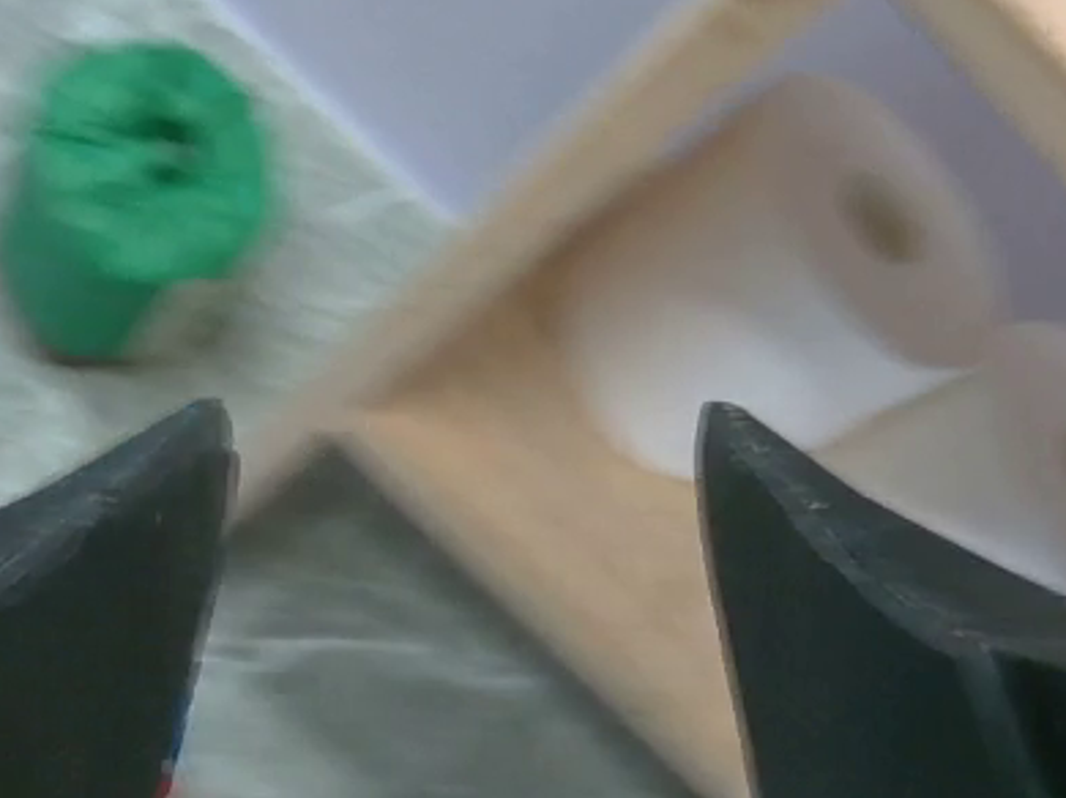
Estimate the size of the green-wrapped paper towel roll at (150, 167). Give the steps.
Actual size ≈ 14.5 cm
Opposite edges: (101, 359), (181, 47)
Apparent size = √((181 - 101)² + (359 - 47)²) = 322 px
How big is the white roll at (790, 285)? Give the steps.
Actual size ≈ 14.7 cm
Opposite edges: (603, 426), (944, 170)
Apparent size = √((944 - 603)² + (426 - 170)²) = 426 px
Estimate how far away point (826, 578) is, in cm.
8.8
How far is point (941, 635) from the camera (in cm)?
7.1
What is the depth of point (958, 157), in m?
0.510
